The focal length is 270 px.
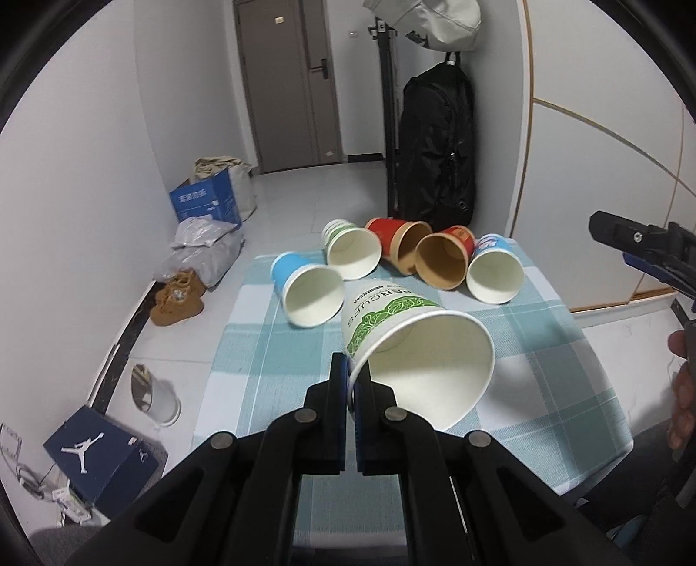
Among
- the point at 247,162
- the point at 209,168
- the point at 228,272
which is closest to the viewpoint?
the point at 228,272

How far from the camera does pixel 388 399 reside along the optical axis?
9.0cm

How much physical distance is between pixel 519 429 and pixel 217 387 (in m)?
0.29

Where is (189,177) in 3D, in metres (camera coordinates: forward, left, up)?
(1.358, 0.992, 0.751)

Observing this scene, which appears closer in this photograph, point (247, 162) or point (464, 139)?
point (464, 139)

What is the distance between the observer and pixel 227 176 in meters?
1.30

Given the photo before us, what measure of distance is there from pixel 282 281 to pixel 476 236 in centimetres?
53.9

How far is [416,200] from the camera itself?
62.8 centimetres

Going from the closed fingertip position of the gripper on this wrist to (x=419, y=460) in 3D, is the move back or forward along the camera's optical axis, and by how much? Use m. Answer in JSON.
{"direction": "back", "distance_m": 0.073}

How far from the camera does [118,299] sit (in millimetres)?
815

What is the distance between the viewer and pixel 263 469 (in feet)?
0.18

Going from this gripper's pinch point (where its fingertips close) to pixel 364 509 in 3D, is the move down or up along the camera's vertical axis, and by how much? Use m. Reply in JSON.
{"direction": "down", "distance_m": 0.123}

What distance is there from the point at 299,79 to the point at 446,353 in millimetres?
2735

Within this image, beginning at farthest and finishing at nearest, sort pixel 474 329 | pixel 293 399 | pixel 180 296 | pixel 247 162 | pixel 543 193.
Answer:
pixel 247 162 → pixel 180 296 → pixel 543 193 → pixel 293 399 → pixel 474 329

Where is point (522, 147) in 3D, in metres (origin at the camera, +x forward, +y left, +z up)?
(0.351, -0.316, 0.269)

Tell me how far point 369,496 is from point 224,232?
1.31m

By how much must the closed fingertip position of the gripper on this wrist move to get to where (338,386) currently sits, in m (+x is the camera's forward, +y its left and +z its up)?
(-0.036, 0.003, 0.002)

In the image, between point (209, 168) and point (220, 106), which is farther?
point (220, 106)

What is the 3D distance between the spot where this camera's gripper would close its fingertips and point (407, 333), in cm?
5.8

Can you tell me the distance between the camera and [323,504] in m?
0.16

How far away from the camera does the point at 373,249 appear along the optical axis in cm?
35.3

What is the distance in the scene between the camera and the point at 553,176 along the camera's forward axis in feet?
1.24

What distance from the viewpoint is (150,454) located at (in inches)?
20.29

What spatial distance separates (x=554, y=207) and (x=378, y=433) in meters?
0.60

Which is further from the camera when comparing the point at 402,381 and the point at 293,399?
the point at 293,399

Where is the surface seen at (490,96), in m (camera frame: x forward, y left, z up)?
(0.383, -0.301, 0.420)

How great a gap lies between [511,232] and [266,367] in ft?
1.72
